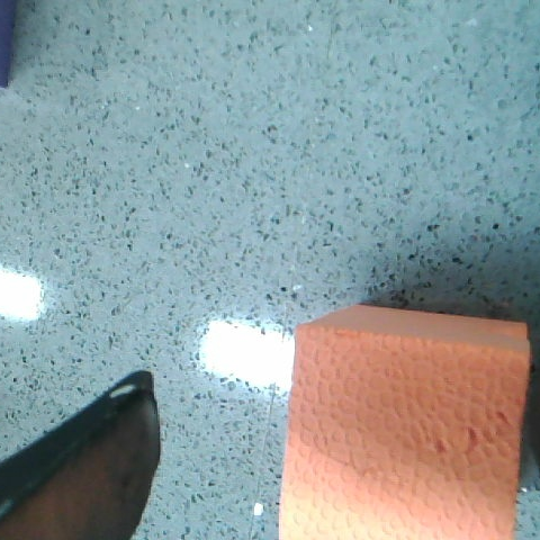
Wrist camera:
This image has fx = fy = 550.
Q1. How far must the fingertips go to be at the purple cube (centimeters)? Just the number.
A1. 21.5

